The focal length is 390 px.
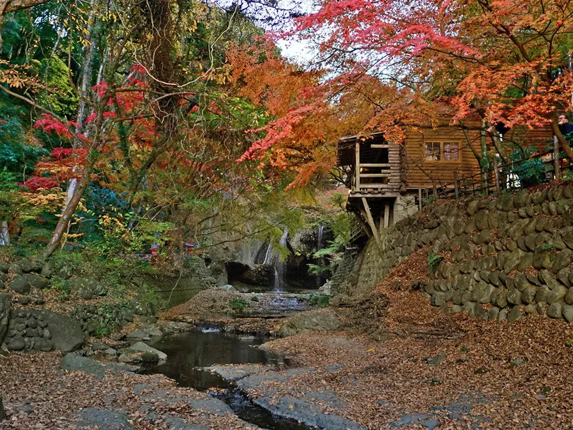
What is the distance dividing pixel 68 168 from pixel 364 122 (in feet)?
35.1

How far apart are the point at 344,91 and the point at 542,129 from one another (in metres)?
10.4

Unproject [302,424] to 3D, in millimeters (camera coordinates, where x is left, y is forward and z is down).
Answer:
(-236, 5739, 3055)

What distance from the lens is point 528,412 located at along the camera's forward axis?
17.5 feet

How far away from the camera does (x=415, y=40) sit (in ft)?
27.3

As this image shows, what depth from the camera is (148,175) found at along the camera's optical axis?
15400mm

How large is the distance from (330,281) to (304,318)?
15.7m

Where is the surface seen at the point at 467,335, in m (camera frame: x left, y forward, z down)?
(-3.96, 8.68, 2.65)

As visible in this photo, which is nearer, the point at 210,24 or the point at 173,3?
the point at 173,3

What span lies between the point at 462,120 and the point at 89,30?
13.7 metres

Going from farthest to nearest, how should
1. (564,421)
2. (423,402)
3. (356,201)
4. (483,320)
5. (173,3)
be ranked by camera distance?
(356,201) > (173,3) > (483,320) > (423,402) > (564,421)

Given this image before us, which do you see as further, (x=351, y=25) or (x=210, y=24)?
(x=210, y=24)

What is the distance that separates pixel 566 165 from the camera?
31.1 ft

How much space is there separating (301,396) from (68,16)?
9.53 m

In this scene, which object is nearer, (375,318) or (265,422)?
(265,422)

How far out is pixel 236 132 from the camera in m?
13.7

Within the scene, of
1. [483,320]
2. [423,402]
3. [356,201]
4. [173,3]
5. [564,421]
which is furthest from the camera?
[356,201]

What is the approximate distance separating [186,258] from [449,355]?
53.9ft

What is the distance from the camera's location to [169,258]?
17.5 meters

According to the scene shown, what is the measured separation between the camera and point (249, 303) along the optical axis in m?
22.2

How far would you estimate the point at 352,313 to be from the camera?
41.3 ft

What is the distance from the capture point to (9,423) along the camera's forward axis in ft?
14.0

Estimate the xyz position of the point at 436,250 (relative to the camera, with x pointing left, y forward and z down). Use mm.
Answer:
(-4777, 12608, 1134)
